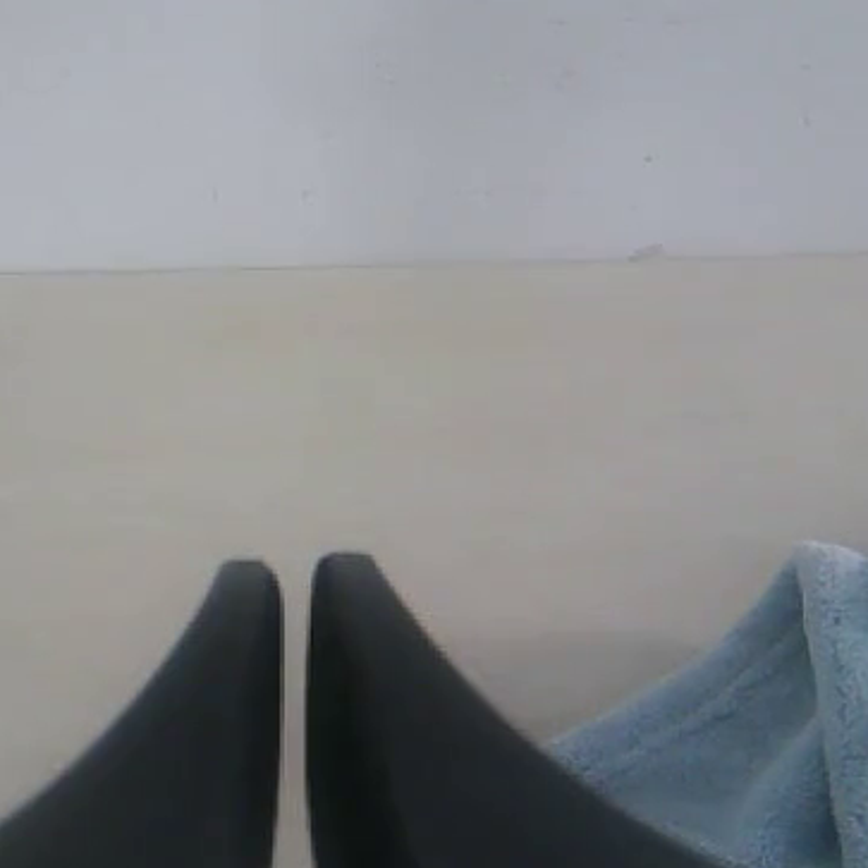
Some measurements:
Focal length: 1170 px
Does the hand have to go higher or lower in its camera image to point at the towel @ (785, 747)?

down

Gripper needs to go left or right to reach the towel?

right

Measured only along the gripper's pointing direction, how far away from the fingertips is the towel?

0.213 m

